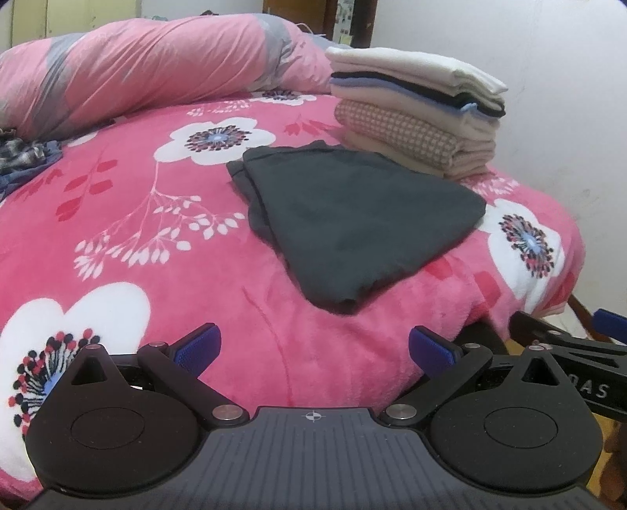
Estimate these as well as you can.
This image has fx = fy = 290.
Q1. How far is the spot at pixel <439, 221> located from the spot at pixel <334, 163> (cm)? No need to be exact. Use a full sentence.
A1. The direct distance between the spot at pixel <439, 221> and the spot at pixel <334, 163> works out to 15 cm.

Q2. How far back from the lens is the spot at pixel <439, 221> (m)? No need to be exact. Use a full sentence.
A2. From where the picture was taken, the spot at pixel <439, 221> is about 0.33 m away.

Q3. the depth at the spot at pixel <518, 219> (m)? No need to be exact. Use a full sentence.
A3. The spot at pixel <518, 219> appears at a camera distance of 0.40 m.

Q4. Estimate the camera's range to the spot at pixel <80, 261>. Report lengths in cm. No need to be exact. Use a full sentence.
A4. The z-distance from the camera to the spot at pixel <80, 261> is 24 cm.

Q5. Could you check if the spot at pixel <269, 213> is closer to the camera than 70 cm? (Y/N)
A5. Y

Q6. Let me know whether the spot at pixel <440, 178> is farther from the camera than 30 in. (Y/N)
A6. N

